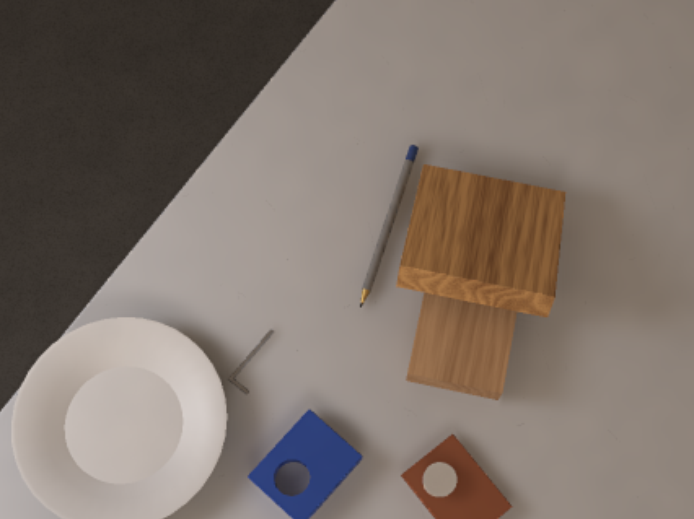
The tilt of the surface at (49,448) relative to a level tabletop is 26°.
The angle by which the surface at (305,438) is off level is 0°.
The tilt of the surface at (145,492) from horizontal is 26°.
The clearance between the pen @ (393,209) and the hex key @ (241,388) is 65 mm.
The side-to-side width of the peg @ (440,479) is 23 mm.
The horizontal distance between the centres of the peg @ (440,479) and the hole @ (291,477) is 102 mm.
